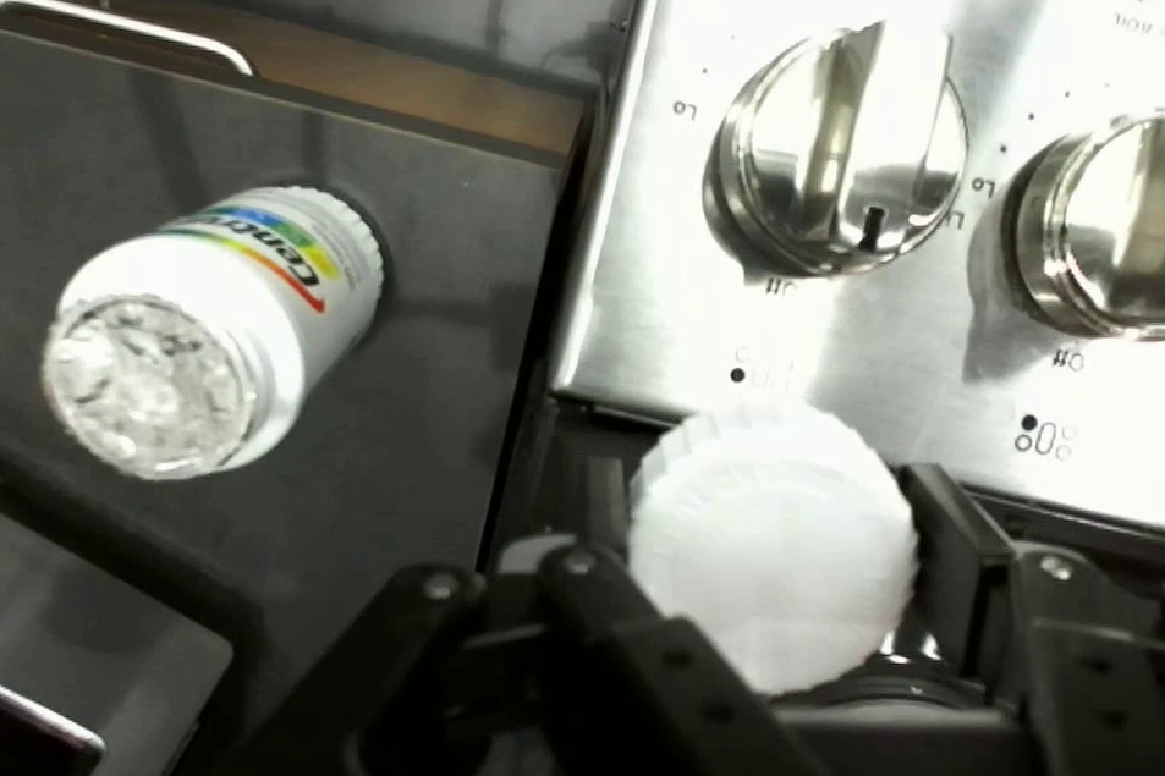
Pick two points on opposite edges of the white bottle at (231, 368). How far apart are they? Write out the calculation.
Actual size: about 5.4 cm
Edges: (171, 223), (267, 452)
Apparent size = sqrt((267 - 171)^2 + (452 - 223)^2) = 248 px
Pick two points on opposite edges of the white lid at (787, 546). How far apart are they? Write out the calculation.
Actual size: about 5.4 cm
Edges: (662, 439), (888, 632)
Apparent size = sqrt((888 - 662)^2 + (632 - 439)^2) = 297 px
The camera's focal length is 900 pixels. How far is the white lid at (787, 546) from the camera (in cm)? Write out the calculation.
Depth = focal length * actual size / apparent size = 900 * 5.4 / 297 = 16.4 cm
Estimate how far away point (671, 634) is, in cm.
10.1
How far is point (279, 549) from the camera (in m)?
0.315
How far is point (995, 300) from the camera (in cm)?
20.8
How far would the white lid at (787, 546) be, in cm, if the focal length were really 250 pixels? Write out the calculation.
Depth = focal length * actual size / apparent size = 250 * 5.4 / 297 = 4.5 cm
